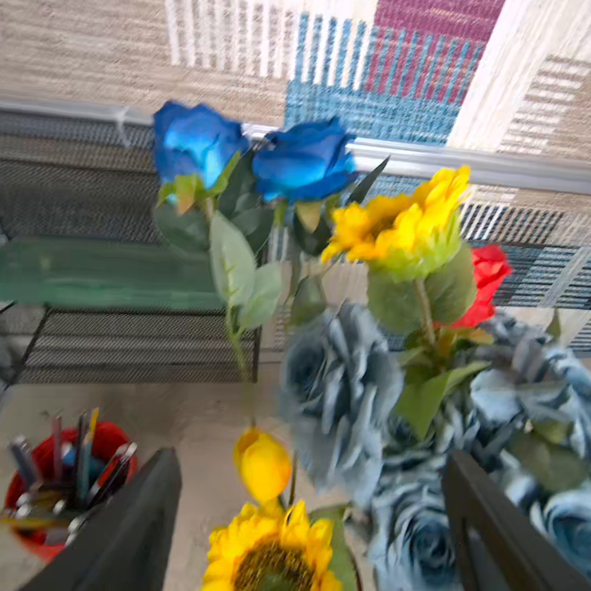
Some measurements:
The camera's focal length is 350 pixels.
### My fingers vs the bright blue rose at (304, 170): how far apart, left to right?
Left: 0.010 m

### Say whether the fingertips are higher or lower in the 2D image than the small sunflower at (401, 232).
Lower

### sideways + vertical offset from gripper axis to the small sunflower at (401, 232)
Right: 0.037 m; up: 0.029 m

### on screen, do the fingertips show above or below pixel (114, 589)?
Above

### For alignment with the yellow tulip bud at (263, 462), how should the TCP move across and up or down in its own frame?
Left: 0.037 m; down: 0.114 m

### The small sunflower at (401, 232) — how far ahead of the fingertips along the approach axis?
About 0.091 m

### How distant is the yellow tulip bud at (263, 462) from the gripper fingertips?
About 0.146 m

